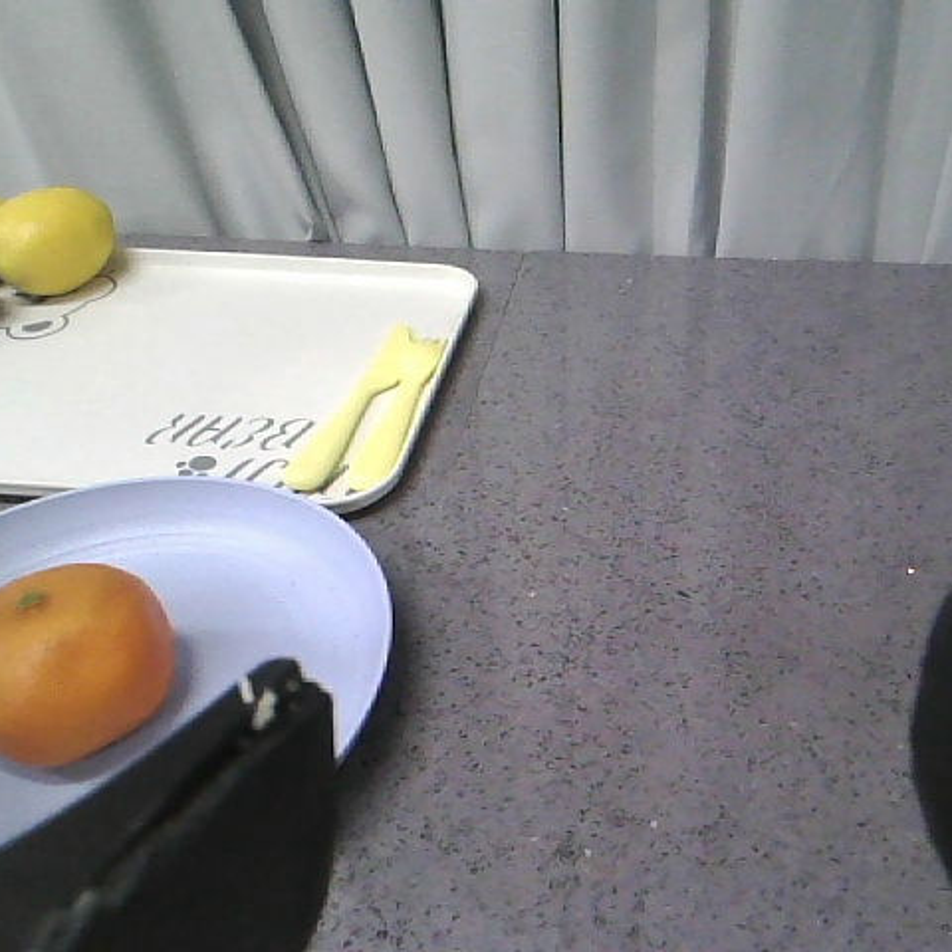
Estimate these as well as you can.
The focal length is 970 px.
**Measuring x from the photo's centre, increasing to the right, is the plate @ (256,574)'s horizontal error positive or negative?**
negative

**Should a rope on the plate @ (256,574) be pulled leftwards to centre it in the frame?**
no

